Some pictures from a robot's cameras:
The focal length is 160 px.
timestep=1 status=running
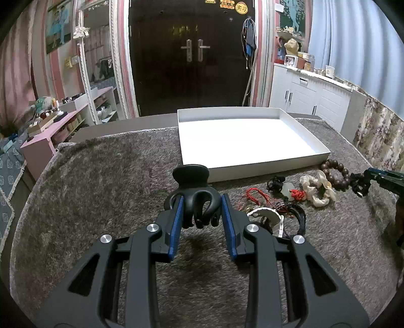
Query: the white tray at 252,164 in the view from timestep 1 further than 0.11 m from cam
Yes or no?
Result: Yes.
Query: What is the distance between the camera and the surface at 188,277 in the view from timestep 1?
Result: Approximately 0.14 m.
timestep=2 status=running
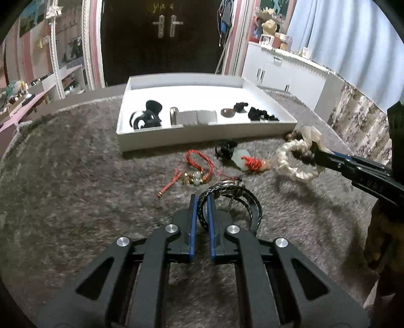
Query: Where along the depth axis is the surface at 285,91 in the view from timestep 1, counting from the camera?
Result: Approximately 1.28 m.
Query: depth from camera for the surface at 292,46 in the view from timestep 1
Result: Approximately 1.08 m.
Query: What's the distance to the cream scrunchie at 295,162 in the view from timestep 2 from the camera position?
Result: Approximately 0.24 m.
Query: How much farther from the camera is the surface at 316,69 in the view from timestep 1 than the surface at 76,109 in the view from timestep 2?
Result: 0.84 m.
